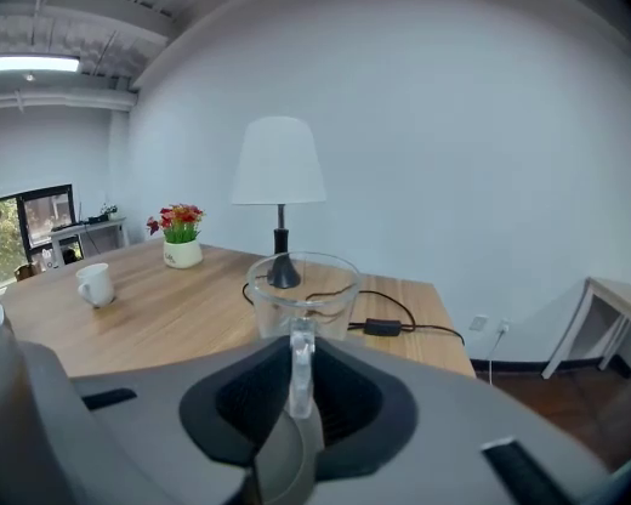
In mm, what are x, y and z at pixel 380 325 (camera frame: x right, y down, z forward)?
(109, 122, 288)

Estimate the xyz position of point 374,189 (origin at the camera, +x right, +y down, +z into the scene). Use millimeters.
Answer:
(212, -221, 620)

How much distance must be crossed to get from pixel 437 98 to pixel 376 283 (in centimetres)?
68.1

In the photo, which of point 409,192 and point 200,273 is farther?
point 409,192

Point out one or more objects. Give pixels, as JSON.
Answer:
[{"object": "clear glass cup", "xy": [302, 283]}]

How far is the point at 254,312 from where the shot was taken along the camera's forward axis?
1.075 ft

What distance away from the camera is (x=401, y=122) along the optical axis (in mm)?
532

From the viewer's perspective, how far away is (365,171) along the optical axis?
2.020ft

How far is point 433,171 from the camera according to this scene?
538 millimetres

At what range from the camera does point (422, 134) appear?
51.8 cm

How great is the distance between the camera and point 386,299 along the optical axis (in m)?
0.396

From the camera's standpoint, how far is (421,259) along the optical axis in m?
0.612

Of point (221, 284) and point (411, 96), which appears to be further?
point (411, 96)

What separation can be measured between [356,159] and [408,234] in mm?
327

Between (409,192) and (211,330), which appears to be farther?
(409,192)

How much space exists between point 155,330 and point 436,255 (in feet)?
2.605

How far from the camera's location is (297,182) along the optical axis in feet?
1.003

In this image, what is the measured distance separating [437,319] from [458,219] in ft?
1.340
